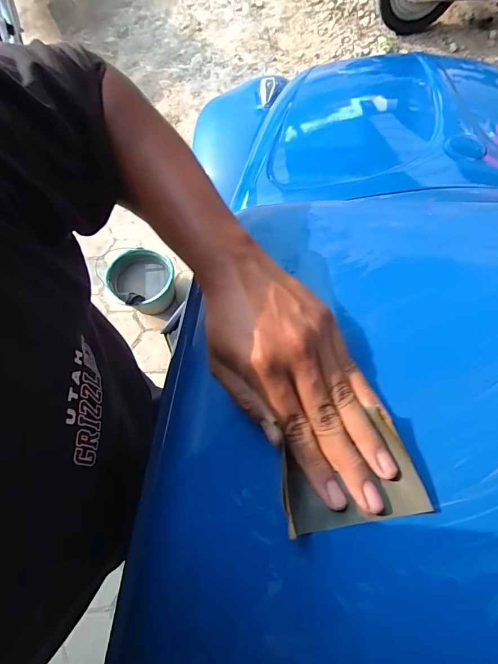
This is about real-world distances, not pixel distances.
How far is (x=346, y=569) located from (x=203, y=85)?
8.757 feet

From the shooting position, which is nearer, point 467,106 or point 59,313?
point 59,313

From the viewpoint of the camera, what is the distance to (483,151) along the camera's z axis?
0.901 metres

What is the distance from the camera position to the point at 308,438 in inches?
10.40

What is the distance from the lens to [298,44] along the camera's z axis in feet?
7.532

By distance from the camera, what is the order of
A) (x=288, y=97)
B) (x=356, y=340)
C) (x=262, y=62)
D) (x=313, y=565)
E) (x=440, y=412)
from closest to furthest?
(x=313, y=565) → (x=440, y=412) → (x=356, y=340) → (x=288, y=97) → (x=262, y=62)

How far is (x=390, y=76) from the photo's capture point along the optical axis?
1.359m

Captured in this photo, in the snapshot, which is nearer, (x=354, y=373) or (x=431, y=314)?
(x=354, y=373)

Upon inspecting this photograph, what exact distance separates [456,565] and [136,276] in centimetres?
163.2

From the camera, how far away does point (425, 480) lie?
0.823 feet

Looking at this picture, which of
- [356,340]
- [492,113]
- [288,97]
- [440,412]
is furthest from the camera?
[492,113]

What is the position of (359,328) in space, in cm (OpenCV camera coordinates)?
(9.6, -0.3, 31.7)

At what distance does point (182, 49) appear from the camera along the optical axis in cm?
225.6

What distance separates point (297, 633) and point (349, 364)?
18.1cm

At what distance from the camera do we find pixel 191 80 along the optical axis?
225.8cm

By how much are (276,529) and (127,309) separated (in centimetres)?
158.4

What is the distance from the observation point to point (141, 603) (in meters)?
0.296

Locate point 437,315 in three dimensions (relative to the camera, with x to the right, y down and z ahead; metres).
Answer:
(0.162, -0.014, 0.314)

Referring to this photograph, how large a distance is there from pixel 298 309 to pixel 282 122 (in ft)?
4.031

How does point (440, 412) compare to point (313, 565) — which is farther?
point (440, 412)

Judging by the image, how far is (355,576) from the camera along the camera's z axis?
23.7 centimetres

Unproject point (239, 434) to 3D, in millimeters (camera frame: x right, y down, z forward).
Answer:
(-8, 87, 312)

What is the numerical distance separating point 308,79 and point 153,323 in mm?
1159
